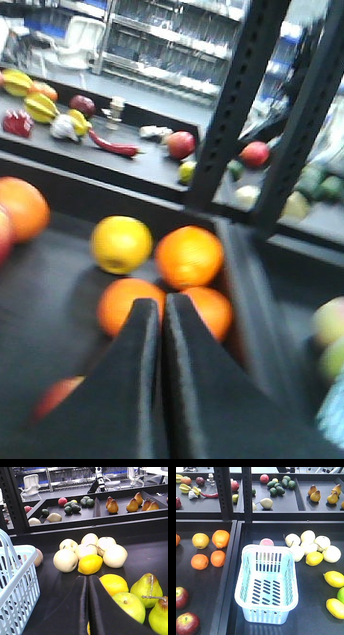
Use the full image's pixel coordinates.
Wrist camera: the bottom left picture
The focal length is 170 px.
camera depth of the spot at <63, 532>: 802 mm
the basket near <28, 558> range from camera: 421 mm
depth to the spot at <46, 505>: 1512 mm
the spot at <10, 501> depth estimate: 773 mm
